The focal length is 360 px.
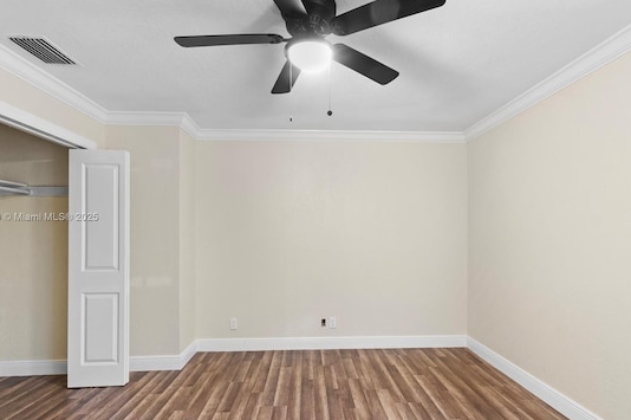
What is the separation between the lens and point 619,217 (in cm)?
223

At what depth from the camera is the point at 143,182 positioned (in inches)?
148

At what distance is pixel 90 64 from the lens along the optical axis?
264cm

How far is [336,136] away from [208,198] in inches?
66.9

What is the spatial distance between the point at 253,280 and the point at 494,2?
3512 millimetres

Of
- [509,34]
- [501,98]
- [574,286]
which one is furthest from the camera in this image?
[501,98]

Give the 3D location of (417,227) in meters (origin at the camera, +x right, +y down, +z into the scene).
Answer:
(1.26, 0.22, 4.37)

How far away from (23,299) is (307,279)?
2874mm

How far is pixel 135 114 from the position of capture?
146 inches

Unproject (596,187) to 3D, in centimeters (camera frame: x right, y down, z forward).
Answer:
(193, -15, 242)

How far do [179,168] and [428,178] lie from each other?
9.46 feet

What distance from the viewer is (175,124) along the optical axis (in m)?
3.77

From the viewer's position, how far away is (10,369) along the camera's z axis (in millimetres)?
3561

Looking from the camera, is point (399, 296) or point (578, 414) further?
point (399, 296)

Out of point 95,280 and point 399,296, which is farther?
point 399,296

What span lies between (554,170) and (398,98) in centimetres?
143

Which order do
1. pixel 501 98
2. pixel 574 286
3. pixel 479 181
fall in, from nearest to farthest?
pixel 574 286
pixel 501 98
pixel 479 181

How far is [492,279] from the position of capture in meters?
3.77

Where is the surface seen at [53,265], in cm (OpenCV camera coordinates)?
(-259, 55, 361)

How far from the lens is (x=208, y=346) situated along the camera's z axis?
421 cm

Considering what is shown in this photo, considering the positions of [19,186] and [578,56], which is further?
[19,186]

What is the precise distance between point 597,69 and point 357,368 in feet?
10.6

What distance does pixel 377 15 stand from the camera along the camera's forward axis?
1.59 m
